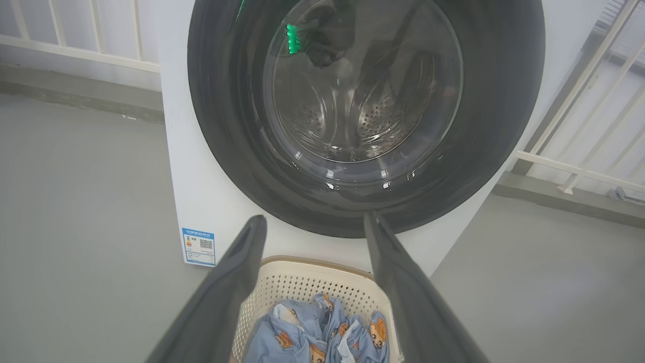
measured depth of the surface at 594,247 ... 98.6 centimeters
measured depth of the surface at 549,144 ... 123.9 centimeters
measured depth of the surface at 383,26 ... 34.0 centimeters
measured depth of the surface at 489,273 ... 77.3 centimeters
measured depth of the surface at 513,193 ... 127.8 centimeters
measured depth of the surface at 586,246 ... 98.0 centimeters
